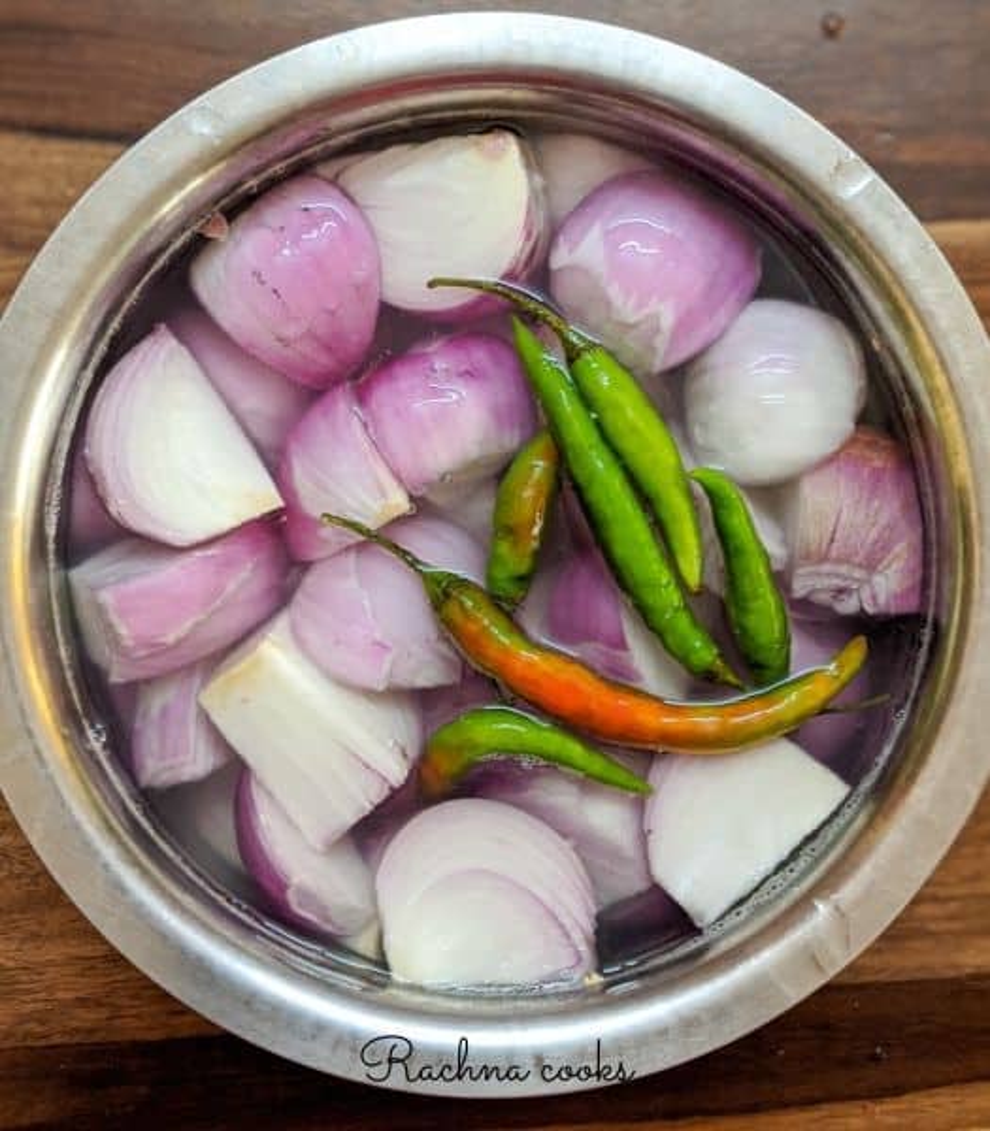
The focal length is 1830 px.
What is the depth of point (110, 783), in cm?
38.2
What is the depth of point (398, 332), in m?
0.39
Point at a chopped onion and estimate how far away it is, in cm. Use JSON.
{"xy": [312, 734], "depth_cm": 38.2}
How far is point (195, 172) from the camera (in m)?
0.36
